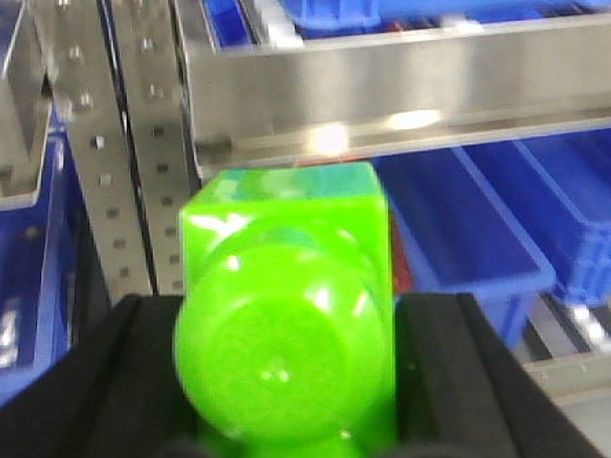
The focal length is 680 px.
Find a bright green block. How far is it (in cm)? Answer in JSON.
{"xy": [285, 333], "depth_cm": 8.6}
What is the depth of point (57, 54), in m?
0.56
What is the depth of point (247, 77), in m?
0.49
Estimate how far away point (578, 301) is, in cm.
100.1
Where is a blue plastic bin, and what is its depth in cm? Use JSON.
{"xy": [465, 245], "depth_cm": 109.7}
